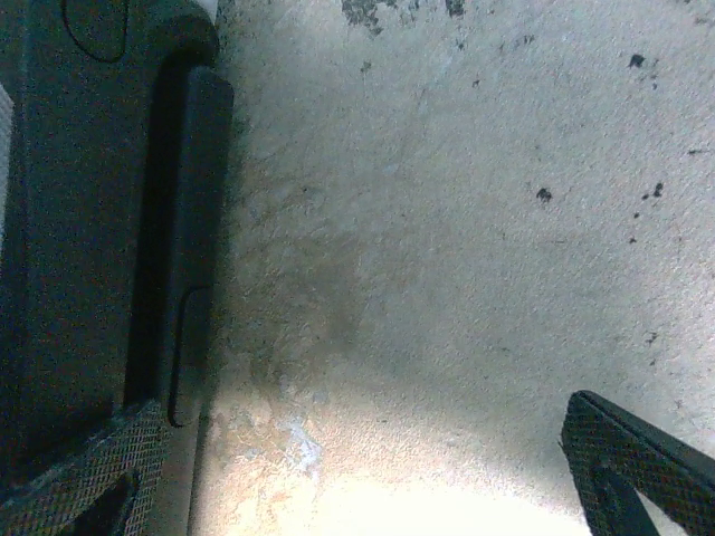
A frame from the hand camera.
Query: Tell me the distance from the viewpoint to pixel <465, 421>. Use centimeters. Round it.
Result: Its depth is about 12 cm.
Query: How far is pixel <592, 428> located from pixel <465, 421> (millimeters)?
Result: It comes to 38 mm.
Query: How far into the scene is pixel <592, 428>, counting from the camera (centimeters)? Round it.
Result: 8 cm or so.
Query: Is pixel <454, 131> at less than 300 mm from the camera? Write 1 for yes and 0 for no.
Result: 1
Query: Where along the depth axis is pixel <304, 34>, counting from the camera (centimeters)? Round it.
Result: It's roughly 14 cm from the lens.
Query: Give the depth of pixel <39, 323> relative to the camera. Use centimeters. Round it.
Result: It's 7 cm away.
